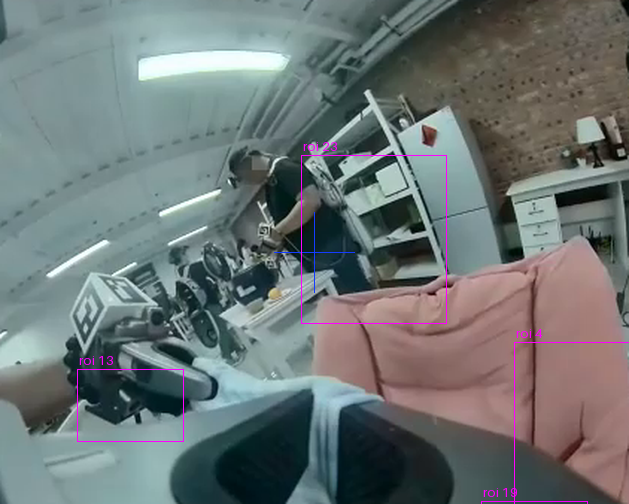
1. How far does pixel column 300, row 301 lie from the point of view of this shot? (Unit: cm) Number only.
120
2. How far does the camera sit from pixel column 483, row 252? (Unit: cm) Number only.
165
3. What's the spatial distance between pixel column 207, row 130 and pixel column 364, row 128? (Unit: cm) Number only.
201
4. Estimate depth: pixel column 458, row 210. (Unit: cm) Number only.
170
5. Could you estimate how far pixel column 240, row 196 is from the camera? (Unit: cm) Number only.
493
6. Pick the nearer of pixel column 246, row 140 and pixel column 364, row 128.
pixel column 364, row 128
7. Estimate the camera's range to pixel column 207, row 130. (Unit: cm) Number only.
271
